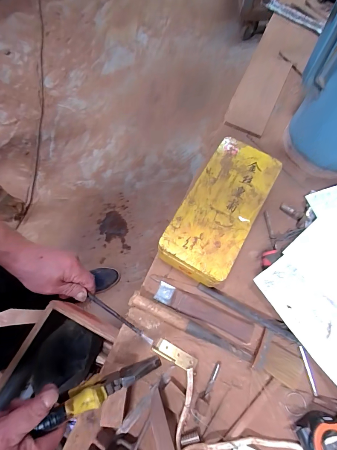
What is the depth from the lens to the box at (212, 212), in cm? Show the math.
Edges: (249, 145), (185, 273)
Physical span parallel to the image plane ~ 24.0 cm
Apparent span = sqrt((249 - 185)**2 + (273 - 145)**2) = 143 px
Focal length ~ 250 px
Distance = focal length * physical span / apparent span = 250 * 24.0 / 143 = 42.0 cm
